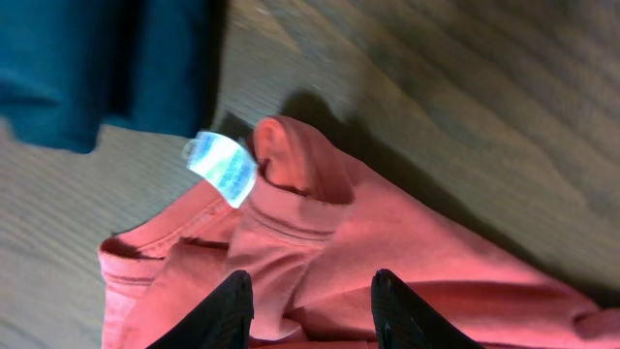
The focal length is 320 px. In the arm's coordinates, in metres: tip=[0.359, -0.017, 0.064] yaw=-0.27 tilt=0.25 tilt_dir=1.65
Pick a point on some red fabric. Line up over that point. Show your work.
Red fabric: at (325, 226)
Where the gripper would land: (318, 233)
Offset right in the image: about 0.003 m
Offset up in the image: about 0.003 m
Image right, in the arm's axes = (cos(yaw), sin(yaw)) = (cos(-0.27), sin(-0.27)) = (0.964, -0.267)
Image up, in the arm's axes = (-sin(yaw), cos(yaw)) = (0.267, 0.964)
Move = offset right * image right + offset up * image up = 0.003 * (0.964, -0.267) + 0.003 * (0.267, 0.964) = (0.004, 0.002) m
Goal = tip + move = (0.359, -0.017) + (0.004, 0.002) = (0.363, -0.015) m
Length of the move = sqrt(0.004^2 + 0.002^2) = 0.004 m
Lined up already (within 0.02 m)? 0.004 < 0.02, so yes
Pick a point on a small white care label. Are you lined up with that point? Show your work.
Small white care label: at (220, 161)
Where the gripper would land: (318, 233)
Offset right in the image: about -0.052 m
Offset up in the image: about 0.025 m
Image right, in the arm's axes = (cos(yaw), sin(yaw)) = (cos(-0.27), sin(-0.27)) = (0.964, -0.267)
Image up, in the arm's axes = (-sin(yaw), cos(yaw)) = (0.267, 0.964)
Move = offset right * image right + offset up * image up = -0.052 * (0.964, -0.267) + 0.025 * (0.267, 0.964) = (-0.043, 0.038) m
Goal = tip + move = (0.359, -0.017) + (-0.043, 0.038) = (0.316, 0.021) m
Length of the move = sqrt((-0.043)^2 + 0.038^2) = 0.057 m
Lined up (within 0.02 m)? 0.057 >= 0.02, so no
